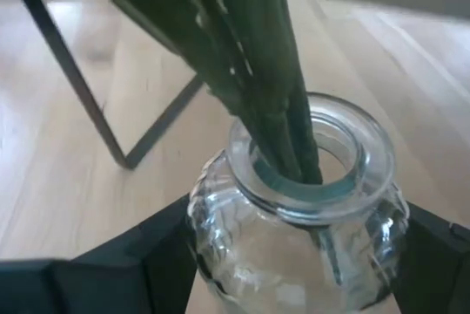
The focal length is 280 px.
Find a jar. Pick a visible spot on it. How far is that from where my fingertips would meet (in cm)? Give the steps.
Where the fingertips would meet: pixel (289, 204), depth ≈ 10.9 cm
Jar: pixel (298, 243), depth ≈ 7.4 cm
Ahead = object depth − fingertip depth = 7.4 − 10.9 = -3.5 cm
Right of the fingertips ≈ -0.1 cm
Down from the fingertips ≈ 0.5 cm
Total distance = √(ahead² + right² + down²) = √((-3.5)² + (-0.1)² + 0.5²) = 3.5 cm
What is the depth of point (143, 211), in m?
0.18
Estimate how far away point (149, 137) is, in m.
0.21
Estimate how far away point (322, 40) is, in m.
0.32
